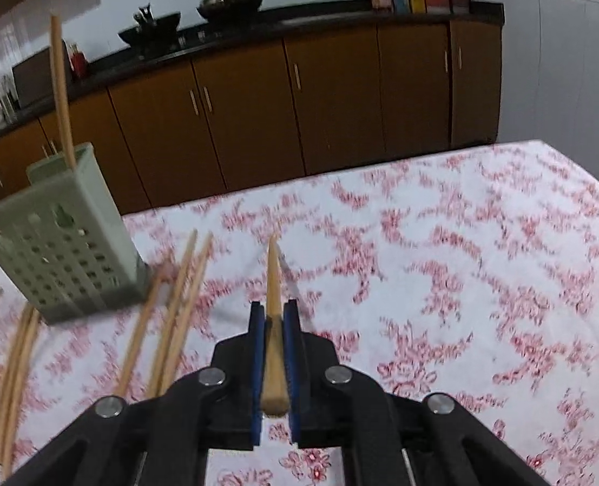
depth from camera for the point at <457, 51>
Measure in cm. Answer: 127.9 cm
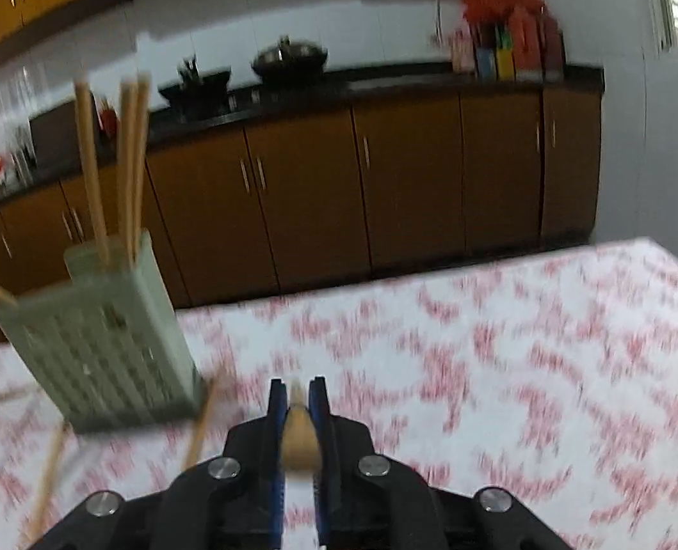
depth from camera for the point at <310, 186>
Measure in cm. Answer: 141.2 cm
